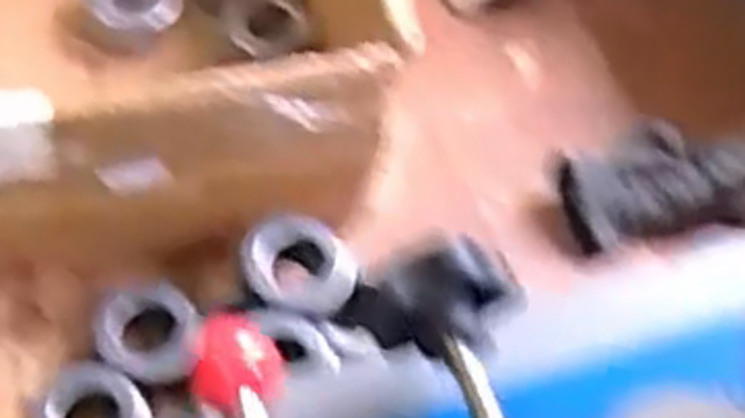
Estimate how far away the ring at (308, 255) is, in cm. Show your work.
Opposite edges: (239, 266), (358, 266)
Physical span ≈ 6.9 cm
Span in pixels = 358 - 239 = 119 px
Focal length ≈ 1400 px
Distance = focal length × physical span / span in pixels = 1400 × 6.9 / 119 = 81.2 cm
